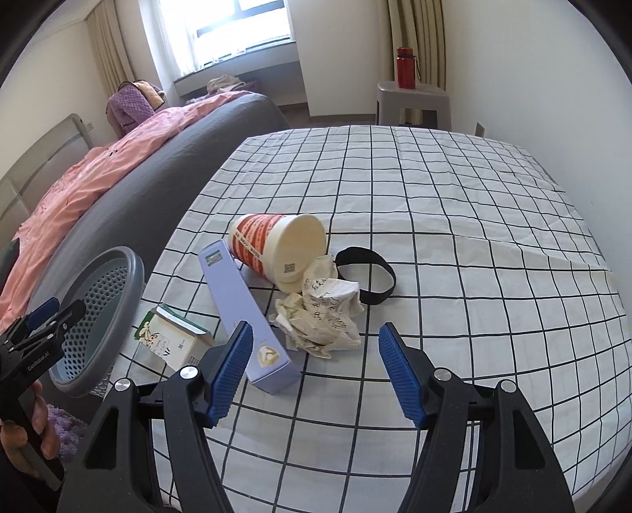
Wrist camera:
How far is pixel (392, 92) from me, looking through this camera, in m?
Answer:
0.686m
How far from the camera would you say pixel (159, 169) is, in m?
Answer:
0.519m
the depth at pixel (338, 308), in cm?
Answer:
16.7cm
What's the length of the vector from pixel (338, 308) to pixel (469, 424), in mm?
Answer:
142mm
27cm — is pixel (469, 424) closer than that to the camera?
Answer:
yes
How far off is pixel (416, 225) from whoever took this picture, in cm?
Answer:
25.1cm
